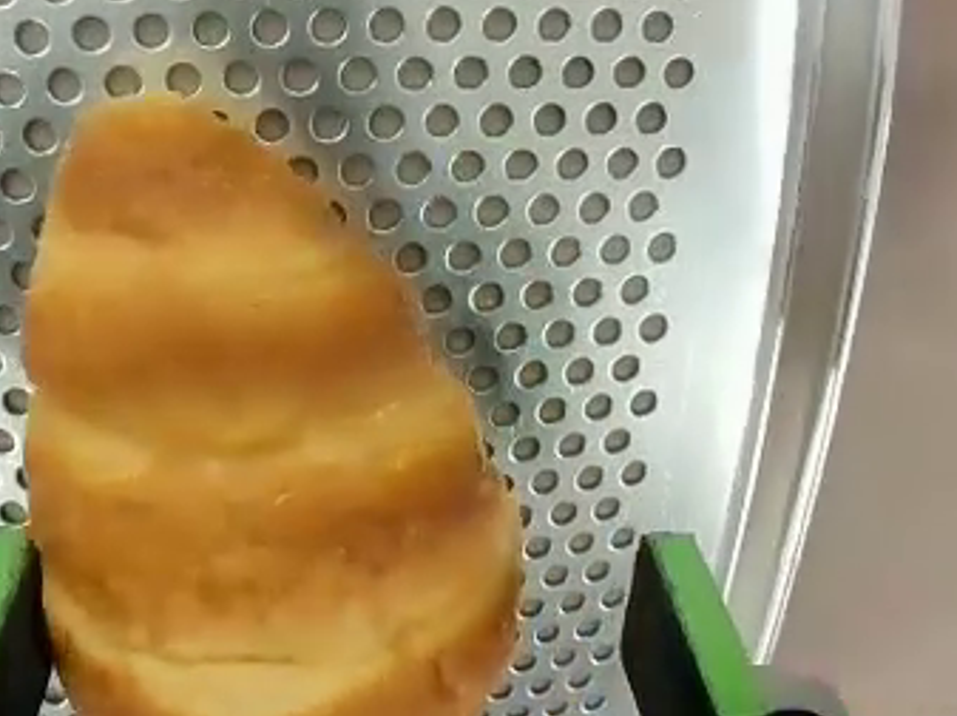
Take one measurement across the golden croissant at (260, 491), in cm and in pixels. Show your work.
Actual size ≈ 5.7 cm
Edge pixels: (33, 538), (484, 445)
Apparent size = √((484 - 33)² + (538 - 445)²) = 460 px
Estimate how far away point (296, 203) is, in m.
0.117
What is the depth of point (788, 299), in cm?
15.9
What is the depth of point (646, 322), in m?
0.161
